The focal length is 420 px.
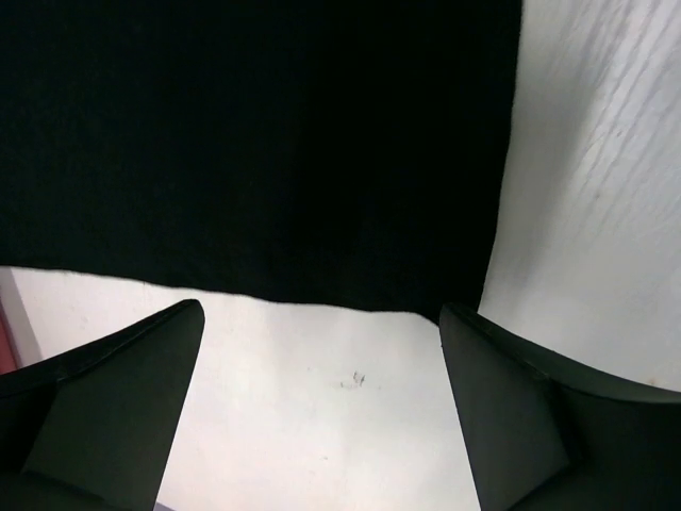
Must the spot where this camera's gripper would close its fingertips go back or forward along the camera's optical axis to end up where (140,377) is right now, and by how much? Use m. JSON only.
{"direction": "back", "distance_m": 0.046}

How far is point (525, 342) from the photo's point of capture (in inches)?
4.01

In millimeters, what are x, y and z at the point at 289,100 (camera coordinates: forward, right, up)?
(148, -16, 58)

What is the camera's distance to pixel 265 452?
0.940 feet

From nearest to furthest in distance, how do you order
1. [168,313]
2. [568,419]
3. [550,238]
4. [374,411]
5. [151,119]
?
[568,419] → [168,313] → [550,238] → [151,119] → [374,411]

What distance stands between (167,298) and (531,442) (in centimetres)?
20.2

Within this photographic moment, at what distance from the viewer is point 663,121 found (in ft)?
0.39

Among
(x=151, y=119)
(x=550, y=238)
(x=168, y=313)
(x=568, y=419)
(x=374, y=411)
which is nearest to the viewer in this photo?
(x=568, y=419)

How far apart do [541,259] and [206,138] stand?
0.14 meters

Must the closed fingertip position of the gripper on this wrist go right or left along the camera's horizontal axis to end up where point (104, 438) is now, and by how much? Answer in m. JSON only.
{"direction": "left", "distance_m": 0.044}

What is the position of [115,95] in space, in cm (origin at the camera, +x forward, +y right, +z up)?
(17.0, -9.1, 6.9)

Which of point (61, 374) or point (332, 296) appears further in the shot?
point (332, 296)

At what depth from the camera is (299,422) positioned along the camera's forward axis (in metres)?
0.25

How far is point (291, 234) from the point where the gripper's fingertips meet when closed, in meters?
0.04

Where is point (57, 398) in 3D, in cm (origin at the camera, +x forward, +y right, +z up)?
(7.2, -4.9, -2.4)

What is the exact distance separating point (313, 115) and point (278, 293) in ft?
0.29

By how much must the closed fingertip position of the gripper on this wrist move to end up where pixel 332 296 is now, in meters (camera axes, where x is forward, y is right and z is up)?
(0.042, 0.004, 0.001)

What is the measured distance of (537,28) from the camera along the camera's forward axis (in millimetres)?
116

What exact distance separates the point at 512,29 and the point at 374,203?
7.0 centimetres

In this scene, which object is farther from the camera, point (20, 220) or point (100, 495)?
point (20, 220)

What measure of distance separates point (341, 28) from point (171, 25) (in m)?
0.06

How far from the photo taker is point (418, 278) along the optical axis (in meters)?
0.17

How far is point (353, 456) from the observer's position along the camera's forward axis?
254 mm

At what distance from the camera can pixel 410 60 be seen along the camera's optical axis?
129 millimetres

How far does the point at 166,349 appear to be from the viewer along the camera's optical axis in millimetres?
119

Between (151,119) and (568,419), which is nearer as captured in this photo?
(568,419)

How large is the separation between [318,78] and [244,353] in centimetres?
15.6
